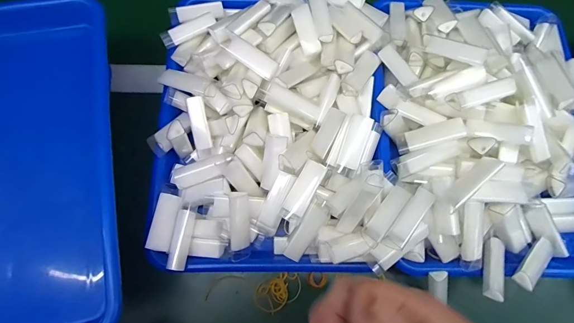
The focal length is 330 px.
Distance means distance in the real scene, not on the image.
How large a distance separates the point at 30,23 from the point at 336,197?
0.36 metres

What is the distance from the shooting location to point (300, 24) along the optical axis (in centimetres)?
37.9

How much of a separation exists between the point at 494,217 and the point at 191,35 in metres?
0.38

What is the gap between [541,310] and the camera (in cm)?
36.3

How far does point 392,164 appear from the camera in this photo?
34.3 centimetres

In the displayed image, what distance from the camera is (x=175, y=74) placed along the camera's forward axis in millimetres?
353

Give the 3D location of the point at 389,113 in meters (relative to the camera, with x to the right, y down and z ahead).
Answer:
(0.107, -0.050, 0.344)

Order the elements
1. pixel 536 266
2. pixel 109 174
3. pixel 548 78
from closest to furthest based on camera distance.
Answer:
1. pixel 109 174
2. pixel 536 266
3. pixel 548 78

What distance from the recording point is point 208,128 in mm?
345

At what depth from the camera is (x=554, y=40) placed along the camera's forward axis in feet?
1.32

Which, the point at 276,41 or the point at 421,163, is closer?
the point at 421,163

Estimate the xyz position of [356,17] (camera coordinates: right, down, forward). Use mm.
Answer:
(78, -161, 368)

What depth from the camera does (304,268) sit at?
318 mm

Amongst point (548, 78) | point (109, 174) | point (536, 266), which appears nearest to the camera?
point (109, 174)

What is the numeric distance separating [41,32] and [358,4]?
0.34 meters

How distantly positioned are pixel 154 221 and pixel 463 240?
0.969 feet

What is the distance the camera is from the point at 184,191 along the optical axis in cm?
34.2

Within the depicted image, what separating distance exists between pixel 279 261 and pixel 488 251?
203mm

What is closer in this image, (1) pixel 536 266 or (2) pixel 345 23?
(1) pixel 536 266

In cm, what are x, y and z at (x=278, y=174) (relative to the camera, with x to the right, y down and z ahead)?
(-0.8, 1.2, 32.5)

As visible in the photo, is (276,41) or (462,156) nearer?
(462,156)

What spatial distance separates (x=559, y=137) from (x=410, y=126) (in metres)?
0.15

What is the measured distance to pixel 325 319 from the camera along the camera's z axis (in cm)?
20.2
